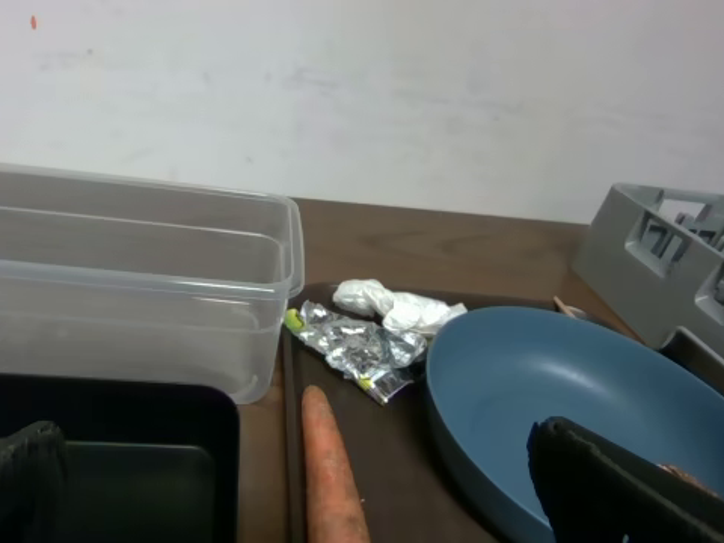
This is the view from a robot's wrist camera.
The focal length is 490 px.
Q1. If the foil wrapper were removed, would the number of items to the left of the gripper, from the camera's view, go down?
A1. No

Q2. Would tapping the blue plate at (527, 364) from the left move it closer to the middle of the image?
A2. No

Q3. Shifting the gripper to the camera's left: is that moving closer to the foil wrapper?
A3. No

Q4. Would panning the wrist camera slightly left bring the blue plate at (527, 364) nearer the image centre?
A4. No

